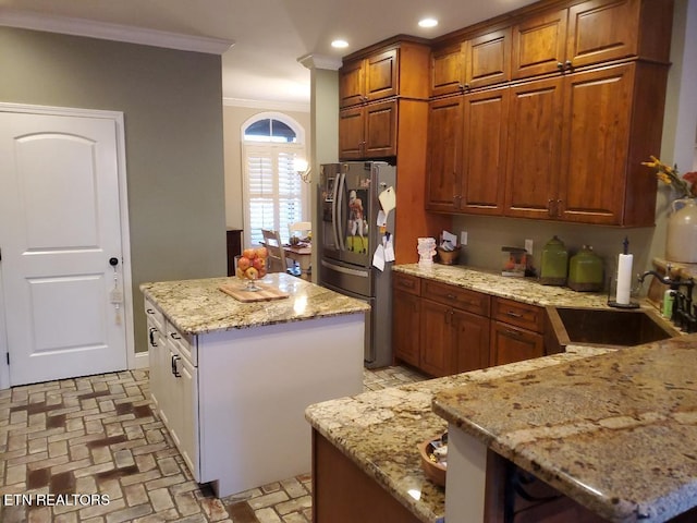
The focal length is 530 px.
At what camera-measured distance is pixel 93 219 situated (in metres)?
4.06

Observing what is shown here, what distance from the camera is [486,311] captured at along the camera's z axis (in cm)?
340

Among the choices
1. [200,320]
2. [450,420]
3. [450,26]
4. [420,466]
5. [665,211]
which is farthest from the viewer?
[450,26]

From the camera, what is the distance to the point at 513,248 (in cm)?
386

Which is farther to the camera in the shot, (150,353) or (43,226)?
(43,226)

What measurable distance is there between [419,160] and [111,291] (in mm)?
2661

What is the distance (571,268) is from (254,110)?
18.3 ft

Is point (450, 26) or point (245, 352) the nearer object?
point (245, 352)

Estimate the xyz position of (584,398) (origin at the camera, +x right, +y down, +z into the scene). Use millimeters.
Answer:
(418, 242, 941)

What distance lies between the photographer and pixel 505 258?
3.89 m

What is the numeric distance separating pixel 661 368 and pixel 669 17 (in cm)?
258

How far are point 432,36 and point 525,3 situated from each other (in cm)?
90

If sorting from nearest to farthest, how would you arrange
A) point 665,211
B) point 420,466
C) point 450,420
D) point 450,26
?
point 450,420 → point 420,466 → point 665,211 → point 450,26

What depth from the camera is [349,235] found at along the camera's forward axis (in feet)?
14.5

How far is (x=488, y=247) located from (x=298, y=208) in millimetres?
4477

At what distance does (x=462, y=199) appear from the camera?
400cm

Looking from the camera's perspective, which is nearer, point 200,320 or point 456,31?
point 200,320

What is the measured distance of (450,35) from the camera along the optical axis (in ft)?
13.1

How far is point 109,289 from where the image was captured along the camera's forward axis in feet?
13.7

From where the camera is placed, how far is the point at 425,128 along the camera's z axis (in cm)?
427

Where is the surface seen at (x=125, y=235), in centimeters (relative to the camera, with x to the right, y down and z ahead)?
(-175, -20, 418)

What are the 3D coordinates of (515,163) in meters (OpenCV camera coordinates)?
(1.12, -0.65, 3.54)

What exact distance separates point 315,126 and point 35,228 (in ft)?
7.86
